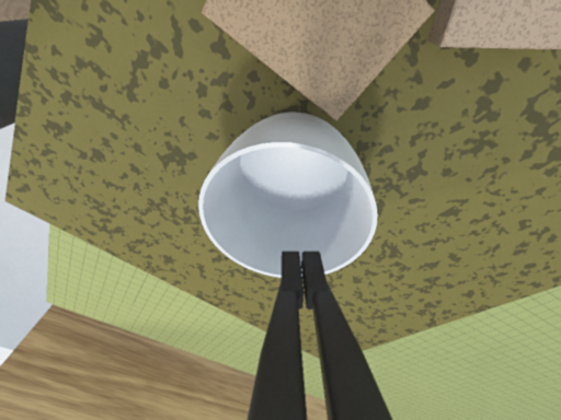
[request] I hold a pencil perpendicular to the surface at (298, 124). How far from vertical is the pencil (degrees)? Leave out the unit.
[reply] 84
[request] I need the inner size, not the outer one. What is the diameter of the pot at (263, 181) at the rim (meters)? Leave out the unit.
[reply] 0.101
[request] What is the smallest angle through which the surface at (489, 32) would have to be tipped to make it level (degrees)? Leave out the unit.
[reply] 0
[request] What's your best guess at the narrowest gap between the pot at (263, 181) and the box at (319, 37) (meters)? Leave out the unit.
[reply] 0.007
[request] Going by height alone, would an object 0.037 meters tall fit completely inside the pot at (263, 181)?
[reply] Yes.
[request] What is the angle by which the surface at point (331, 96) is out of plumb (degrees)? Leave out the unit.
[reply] 90
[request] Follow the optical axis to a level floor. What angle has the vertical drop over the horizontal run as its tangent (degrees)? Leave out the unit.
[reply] 50
